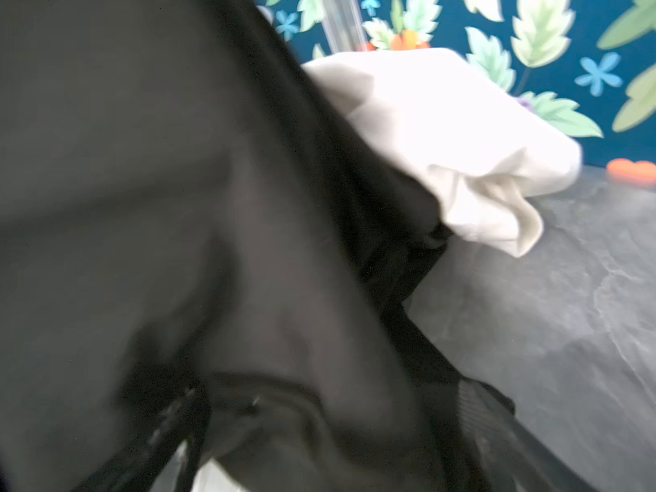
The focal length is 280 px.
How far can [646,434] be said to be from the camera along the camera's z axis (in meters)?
0.120

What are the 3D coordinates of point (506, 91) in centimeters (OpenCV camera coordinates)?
(17.0, -13.9, 25.8)

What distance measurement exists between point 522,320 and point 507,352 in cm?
2.2

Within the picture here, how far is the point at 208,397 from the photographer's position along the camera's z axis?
9.8 centimetres

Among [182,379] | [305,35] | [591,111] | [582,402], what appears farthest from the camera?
[305,35]

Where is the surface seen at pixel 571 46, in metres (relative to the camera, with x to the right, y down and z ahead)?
(0.182, -0.140, 0.201)

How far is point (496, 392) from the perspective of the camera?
151 millimetres

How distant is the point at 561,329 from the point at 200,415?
0.615 ft

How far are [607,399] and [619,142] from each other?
18.7cm

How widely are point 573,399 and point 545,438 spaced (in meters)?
0.024

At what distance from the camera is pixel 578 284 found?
17.0 centimetres

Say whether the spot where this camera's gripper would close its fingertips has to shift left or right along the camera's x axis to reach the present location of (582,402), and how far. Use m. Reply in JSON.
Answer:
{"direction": "right", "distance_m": 0.124}

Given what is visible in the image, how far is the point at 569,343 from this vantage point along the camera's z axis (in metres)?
0.153

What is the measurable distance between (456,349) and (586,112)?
0.680ft

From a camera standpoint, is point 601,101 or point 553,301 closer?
point 553,301

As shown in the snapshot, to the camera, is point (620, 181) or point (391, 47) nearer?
point (620, 181)

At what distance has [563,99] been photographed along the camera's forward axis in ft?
0.733

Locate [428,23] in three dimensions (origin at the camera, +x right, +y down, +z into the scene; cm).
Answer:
(10.7, -22.2, 28.7)

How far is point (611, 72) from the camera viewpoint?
19.0cm

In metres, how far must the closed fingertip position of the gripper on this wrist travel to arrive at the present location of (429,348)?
0.105

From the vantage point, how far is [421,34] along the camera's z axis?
301 millimetres

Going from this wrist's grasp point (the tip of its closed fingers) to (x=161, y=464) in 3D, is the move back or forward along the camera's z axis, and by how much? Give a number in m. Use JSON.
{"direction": "back", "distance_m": 0.024}

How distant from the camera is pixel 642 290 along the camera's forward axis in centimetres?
15.4

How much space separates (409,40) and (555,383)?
345mm

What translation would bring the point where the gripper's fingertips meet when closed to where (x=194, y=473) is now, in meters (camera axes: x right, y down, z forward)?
(-0.042, 0.019, -0.007)

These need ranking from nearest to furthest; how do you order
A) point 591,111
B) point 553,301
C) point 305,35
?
point 553,301 < point 591,111 < point 305,35
